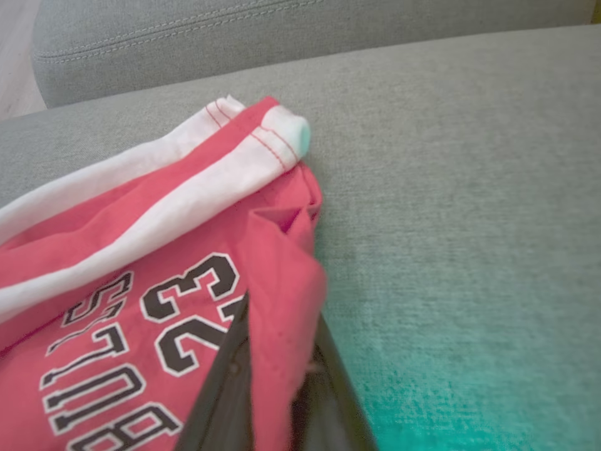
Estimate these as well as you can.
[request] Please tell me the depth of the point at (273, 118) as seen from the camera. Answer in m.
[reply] 0.124 m
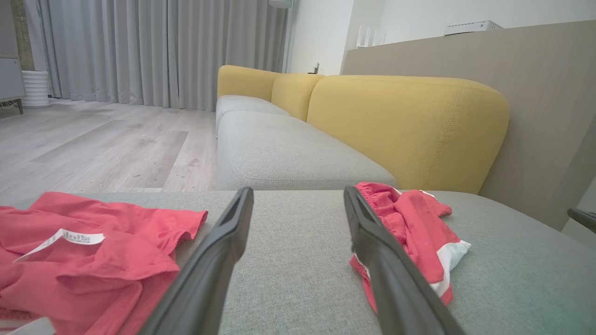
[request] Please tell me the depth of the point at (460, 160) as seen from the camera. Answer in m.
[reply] 0.726 m
